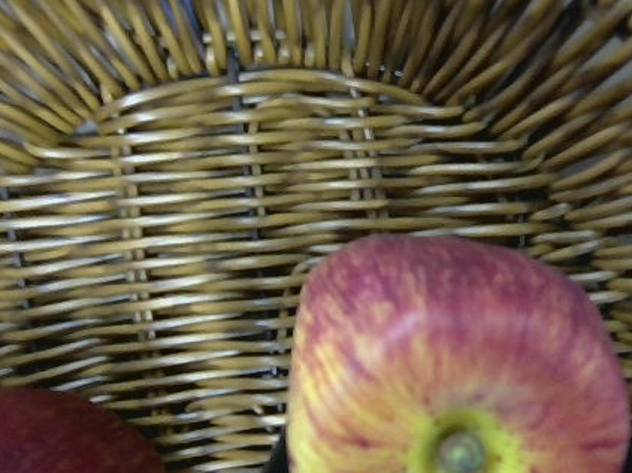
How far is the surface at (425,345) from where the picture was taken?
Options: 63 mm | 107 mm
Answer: 107 mm
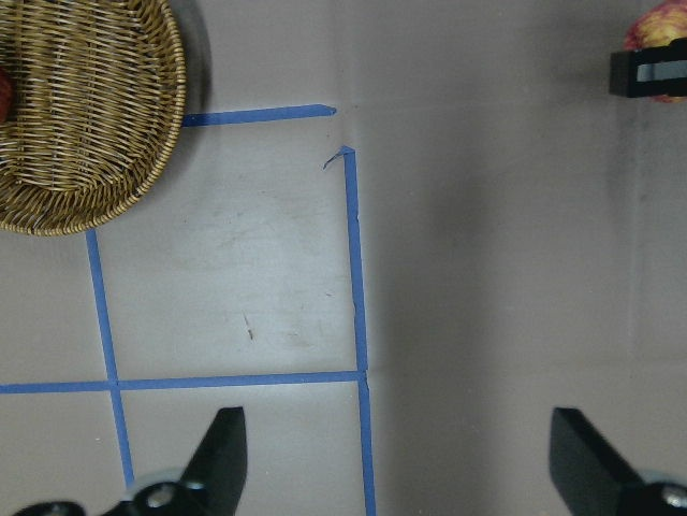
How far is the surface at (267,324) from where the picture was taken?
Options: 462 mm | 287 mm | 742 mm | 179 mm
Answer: 462 mm
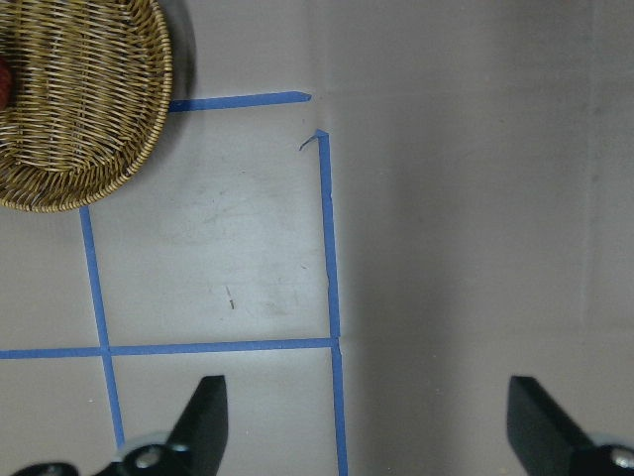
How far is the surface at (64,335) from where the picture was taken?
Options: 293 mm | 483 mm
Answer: 483 mm
